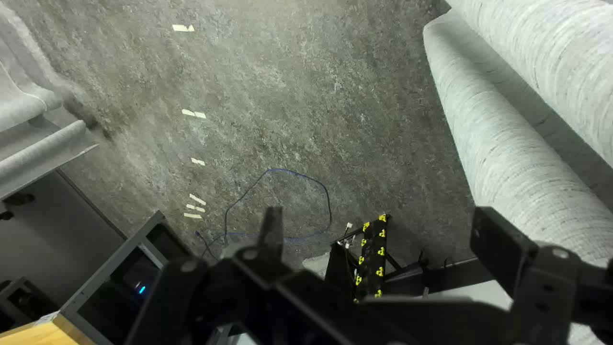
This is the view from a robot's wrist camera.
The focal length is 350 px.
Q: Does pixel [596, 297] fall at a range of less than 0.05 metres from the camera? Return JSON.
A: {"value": false}
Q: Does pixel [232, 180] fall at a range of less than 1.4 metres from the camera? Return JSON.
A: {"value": false}
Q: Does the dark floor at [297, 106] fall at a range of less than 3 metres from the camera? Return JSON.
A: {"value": true}
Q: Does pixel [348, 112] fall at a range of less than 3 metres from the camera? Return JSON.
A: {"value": true}
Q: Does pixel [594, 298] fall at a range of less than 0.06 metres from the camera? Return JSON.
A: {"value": false}
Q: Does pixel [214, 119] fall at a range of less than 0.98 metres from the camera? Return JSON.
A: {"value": false}
